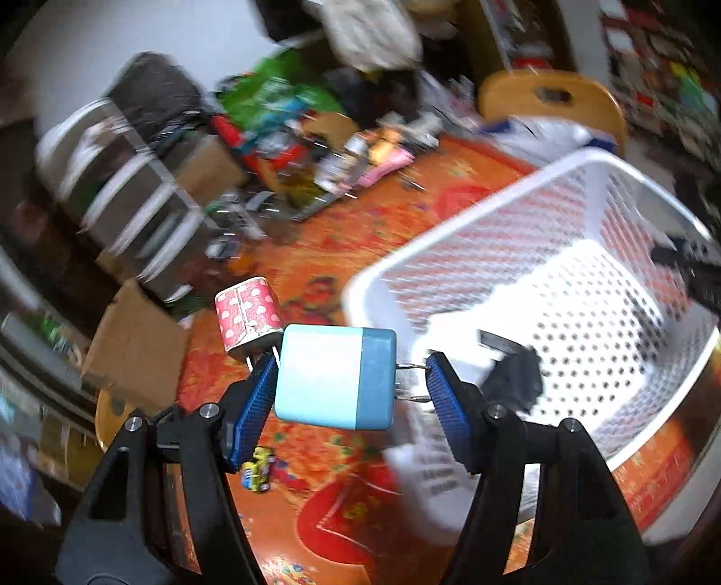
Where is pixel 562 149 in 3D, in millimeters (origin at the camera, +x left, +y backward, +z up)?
(-519, -482, 337)

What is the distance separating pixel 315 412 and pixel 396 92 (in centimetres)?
122.2

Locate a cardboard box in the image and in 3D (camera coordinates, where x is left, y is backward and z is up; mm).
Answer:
(135, 347), at (468, -450, -135)

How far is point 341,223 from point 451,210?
24.5cm

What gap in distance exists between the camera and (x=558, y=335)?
231 mm

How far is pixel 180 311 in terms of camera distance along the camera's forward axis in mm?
697

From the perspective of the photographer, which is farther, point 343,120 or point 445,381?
point 343,120

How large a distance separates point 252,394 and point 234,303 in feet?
0.178

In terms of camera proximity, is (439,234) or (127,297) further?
(127,297)

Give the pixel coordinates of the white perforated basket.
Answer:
(600, 180)

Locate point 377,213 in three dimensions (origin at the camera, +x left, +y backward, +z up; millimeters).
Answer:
(-50, -561, 148)

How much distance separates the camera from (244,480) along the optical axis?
28.1cm

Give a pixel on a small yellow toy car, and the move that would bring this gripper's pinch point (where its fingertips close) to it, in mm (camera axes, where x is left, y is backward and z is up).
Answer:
[257,468], offset (127, -163, -210)

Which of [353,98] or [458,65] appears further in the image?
[353,98]

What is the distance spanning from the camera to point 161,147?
790 mm

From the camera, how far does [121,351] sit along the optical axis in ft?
1.350

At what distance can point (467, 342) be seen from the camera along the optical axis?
281 millimetres

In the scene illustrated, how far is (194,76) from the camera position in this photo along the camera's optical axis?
91.4 centimetres

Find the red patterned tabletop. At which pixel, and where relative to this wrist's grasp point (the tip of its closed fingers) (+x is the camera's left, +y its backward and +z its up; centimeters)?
(343, 518), offset (1.2, -11.0, -24.1)

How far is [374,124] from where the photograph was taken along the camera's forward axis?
3.637 ft

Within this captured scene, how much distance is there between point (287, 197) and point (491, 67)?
0.936 m

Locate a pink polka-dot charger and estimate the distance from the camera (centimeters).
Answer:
(248, 317), 11.9 centimeters
